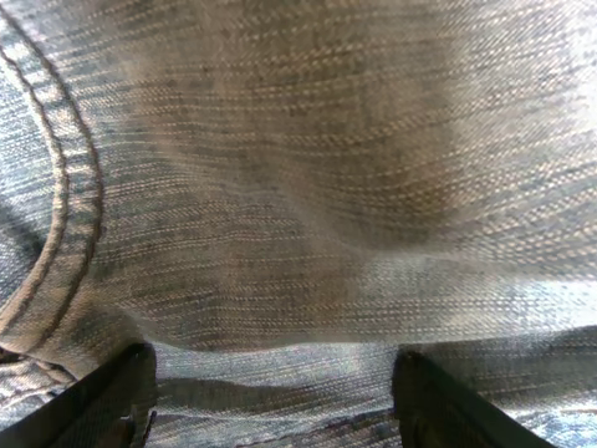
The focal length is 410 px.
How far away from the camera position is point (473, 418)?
6.5cm

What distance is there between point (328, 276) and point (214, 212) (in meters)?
0.025

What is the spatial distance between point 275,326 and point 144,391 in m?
0.035

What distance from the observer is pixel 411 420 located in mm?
87

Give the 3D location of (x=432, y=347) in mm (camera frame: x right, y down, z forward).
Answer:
(28, 26, 85)

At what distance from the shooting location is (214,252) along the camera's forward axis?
0.078m

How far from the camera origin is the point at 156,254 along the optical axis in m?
0.078

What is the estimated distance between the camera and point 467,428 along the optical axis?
0.066 meters

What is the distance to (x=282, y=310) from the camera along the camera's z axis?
0.266 ft

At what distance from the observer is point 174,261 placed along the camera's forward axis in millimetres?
79

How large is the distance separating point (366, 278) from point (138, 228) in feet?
0.147

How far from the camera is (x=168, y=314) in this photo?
0.271ft

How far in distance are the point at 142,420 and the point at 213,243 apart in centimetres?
4.7

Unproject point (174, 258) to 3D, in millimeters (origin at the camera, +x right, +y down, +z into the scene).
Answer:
(-24, 7, 79)

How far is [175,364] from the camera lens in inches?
3.50

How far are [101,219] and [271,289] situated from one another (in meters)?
0.035

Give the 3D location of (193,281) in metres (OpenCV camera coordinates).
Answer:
(-0.021, 0.012, 0.080)

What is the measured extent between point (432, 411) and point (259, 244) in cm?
4.6
